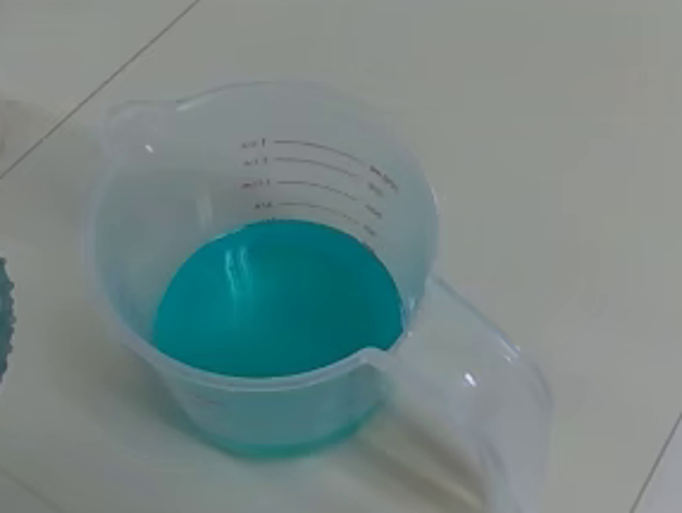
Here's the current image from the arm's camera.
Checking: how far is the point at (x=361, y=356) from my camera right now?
About 0.240 m
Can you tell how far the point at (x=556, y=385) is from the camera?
About 0.329 m
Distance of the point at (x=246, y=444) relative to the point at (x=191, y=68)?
About 0.167 m
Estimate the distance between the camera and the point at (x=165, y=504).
About 0.309 m
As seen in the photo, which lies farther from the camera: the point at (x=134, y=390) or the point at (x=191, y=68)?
The point at (x=191, y=68)
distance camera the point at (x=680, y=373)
About 0.331 m
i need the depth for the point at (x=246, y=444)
About 0.304 m
